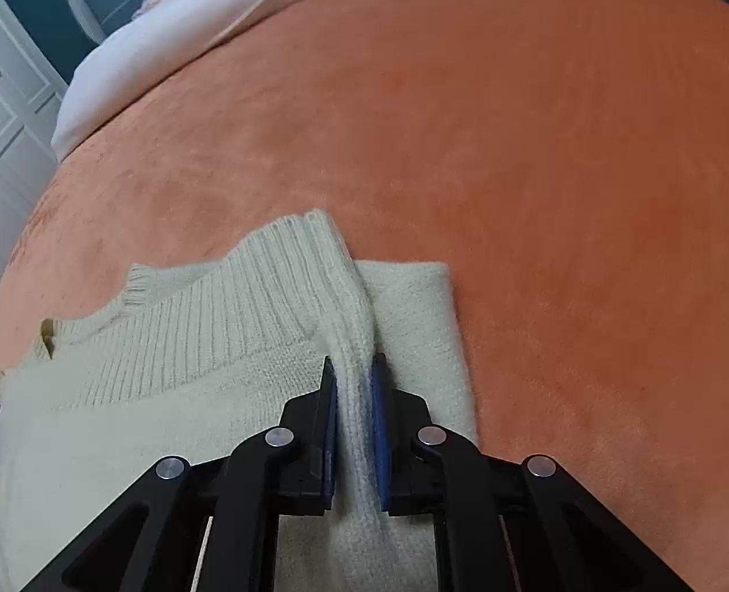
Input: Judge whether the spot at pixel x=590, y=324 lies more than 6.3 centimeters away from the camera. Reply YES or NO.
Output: YES
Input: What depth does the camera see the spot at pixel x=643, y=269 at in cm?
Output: 12.2
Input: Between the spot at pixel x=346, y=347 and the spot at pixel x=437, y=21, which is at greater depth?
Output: spot at pixel x=437, y=21
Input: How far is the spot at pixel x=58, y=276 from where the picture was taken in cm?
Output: 31.9
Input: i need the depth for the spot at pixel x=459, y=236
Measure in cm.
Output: 16.1
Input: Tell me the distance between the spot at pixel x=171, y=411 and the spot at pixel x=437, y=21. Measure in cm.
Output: 43.9
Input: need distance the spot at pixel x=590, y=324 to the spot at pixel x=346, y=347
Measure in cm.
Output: 9.7
